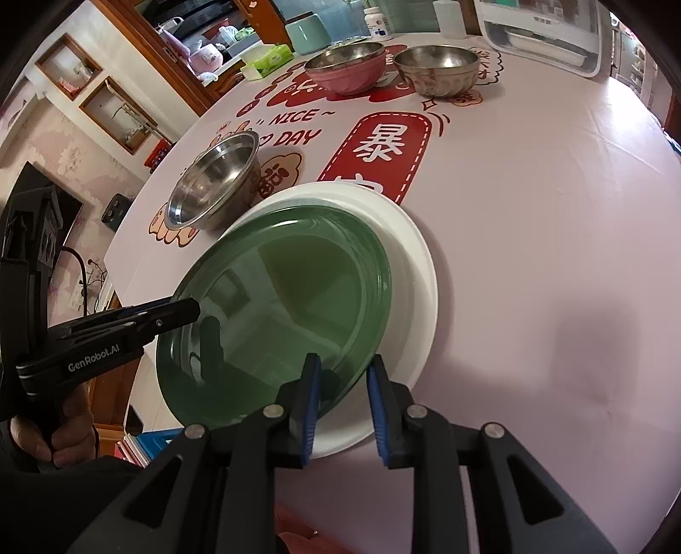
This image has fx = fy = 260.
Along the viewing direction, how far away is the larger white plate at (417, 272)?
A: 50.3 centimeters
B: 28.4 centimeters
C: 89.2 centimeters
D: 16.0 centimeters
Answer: D
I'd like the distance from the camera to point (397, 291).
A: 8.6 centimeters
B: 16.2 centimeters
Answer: B
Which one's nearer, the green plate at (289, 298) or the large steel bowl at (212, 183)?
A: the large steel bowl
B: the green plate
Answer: B
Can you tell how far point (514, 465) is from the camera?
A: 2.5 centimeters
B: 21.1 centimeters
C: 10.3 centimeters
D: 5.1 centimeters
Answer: D
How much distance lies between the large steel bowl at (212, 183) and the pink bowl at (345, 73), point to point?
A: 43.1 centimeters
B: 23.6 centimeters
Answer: B
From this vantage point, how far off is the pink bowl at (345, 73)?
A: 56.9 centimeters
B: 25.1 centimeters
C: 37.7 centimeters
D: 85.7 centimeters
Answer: B
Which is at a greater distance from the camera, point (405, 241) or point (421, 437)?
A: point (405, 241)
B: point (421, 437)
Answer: A
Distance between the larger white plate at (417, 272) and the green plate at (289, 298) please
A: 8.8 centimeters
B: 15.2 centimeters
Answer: A
